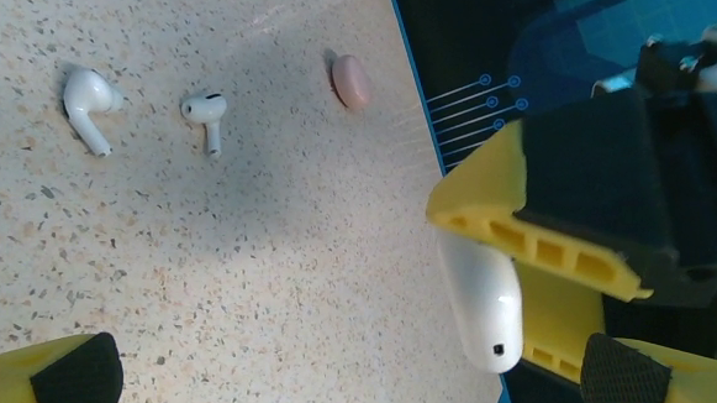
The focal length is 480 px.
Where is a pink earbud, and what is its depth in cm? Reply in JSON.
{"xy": [349, 82], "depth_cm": 41.2}
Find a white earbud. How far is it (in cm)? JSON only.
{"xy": [88, 108], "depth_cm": 17.8}
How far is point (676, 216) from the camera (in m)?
0.116
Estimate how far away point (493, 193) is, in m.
0.133
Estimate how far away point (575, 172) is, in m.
0.126
